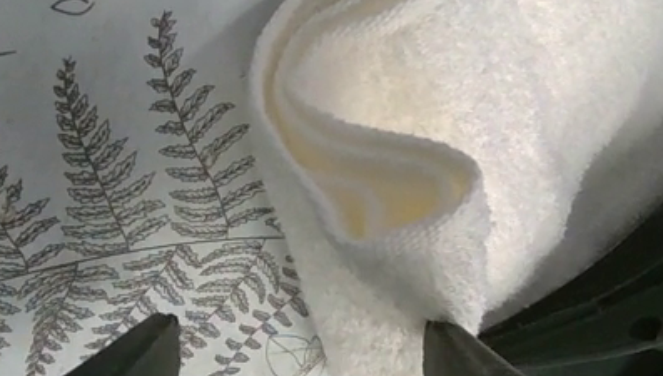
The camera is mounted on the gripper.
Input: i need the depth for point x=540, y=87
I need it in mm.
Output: ~191 mm
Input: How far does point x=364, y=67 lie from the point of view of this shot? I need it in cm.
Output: ~15.7 cm
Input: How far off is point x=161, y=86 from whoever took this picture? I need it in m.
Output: ~0.139 m
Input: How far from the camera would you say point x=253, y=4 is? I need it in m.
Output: ~0.143 m
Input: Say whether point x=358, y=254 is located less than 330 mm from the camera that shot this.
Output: Yes
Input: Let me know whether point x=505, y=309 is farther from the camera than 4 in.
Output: Yes
